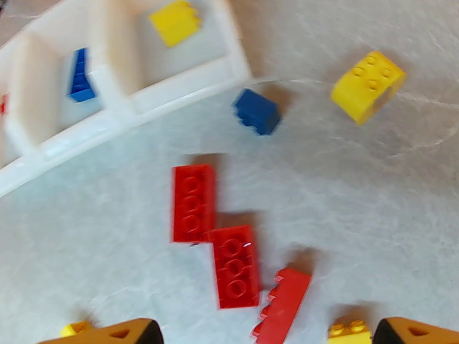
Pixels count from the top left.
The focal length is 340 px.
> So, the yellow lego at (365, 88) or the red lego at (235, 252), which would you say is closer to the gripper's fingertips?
red lego
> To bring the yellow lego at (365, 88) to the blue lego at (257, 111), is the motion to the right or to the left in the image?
left
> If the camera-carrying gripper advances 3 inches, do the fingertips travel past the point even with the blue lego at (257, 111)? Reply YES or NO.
NO
